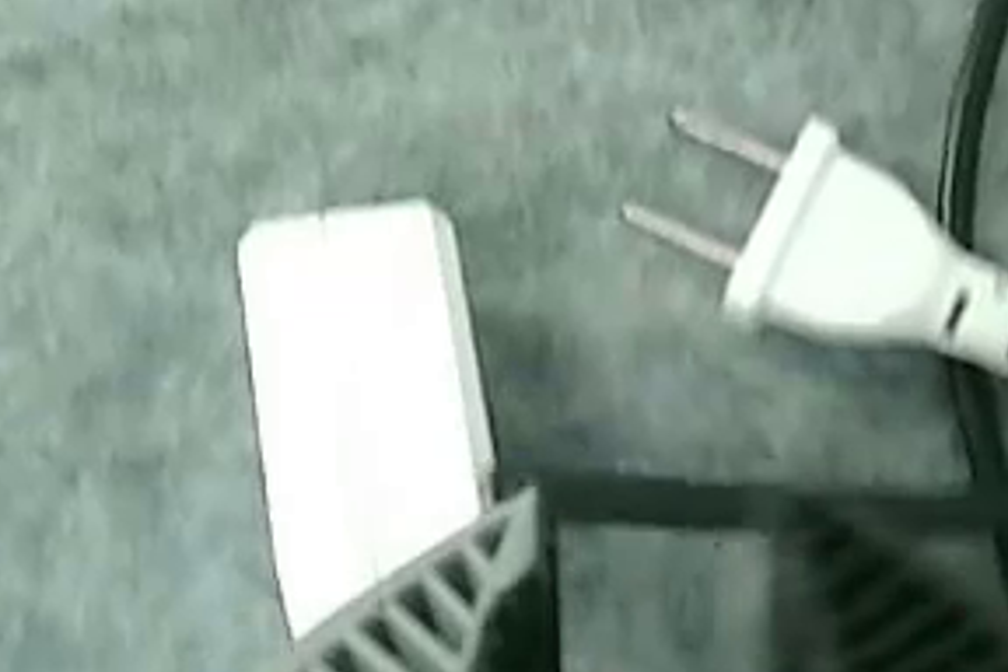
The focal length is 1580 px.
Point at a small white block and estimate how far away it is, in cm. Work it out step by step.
Pixel: (365, 407)
Edge pixels: (259, 430), (485, 399)
Apparent span = √((485 − 259)² + (430 − 399)²) = 228 px
Actual span ≈ 2.1 cm
Distance from the camera = focal length × actual span ÷ apparent span = 1580 × 2.1 ÷ 228 = 14.6 cm
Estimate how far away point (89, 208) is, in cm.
18.7
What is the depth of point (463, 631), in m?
0.107
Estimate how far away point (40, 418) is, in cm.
17.9
